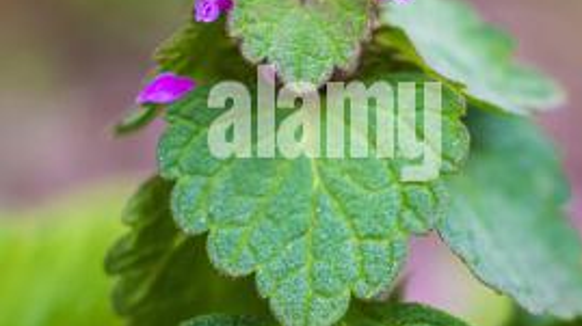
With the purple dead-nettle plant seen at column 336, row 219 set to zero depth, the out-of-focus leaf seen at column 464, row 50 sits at 25 mm.
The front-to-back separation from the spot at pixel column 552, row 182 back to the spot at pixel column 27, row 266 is 29 mm.
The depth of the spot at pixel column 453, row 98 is 157 mm.
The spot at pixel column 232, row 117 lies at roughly 158 mm from the camera.
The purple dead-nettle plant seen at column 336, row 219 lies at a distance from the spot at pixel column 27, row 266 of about 64 mm.
